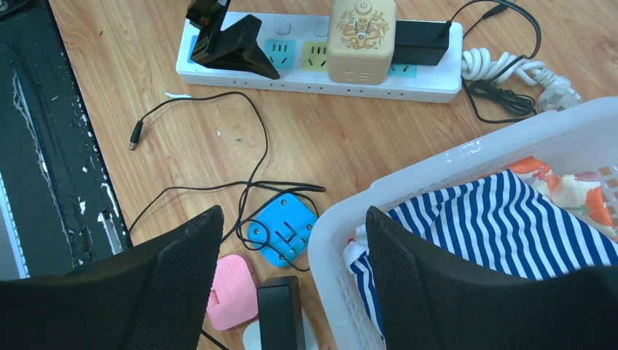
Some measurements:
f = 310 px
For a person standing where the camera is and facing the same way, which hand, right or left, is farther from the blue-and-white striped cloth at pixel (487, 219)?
left
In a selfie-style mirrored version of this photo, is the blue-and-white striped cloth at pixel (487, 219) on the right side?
no
